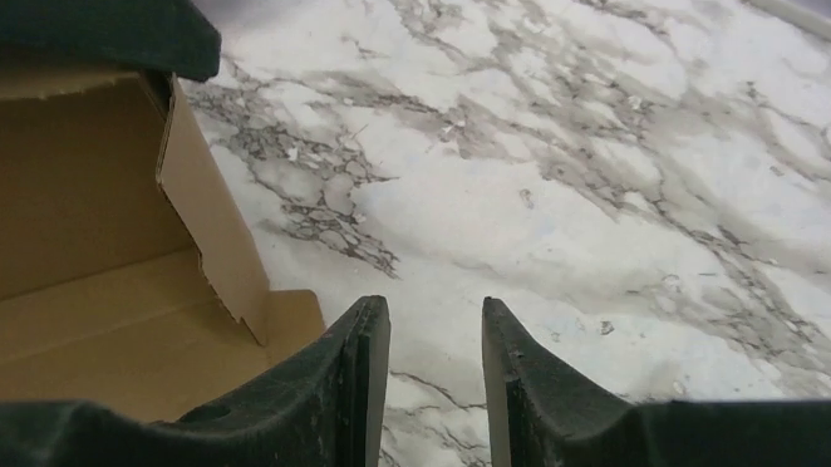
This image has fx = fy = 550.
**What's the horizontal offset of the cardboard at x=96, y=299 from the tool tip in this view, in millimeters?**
155 millimeters to the left

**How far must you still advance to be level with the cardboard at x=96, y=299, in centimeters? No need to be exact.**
5 centimeters

